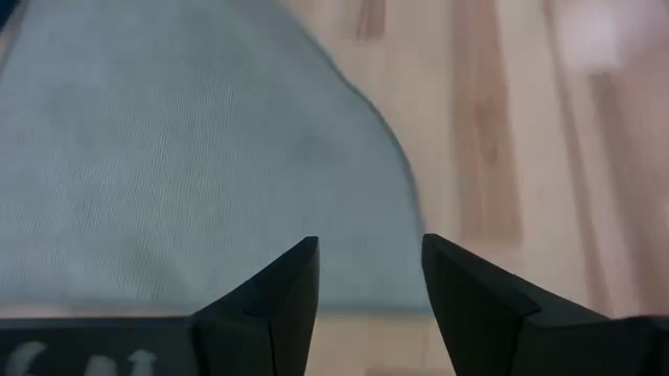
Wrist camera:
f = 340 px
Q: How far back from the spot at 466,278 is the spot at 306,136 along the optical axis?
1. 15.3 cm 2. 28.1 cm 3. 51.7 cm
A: 1
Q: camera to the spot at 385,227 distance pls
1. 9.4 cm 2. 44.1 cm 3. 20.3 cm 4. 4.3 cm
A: 3
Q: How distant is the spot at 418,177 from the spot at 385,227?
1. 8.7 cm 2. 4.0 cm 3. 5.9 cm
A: 2
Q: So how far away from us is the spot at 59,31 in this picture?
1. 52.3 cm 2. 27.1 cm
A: 2
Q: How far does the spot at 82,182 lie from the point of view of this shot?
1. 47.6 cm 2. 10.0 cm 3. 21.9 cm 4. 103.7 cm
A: 3
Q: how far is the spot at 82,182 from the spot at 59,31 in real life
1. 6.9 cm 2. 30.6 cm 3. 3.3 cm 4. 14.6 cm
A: 4
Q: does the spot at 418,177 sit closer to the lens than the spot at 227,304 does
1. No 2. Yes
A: 1
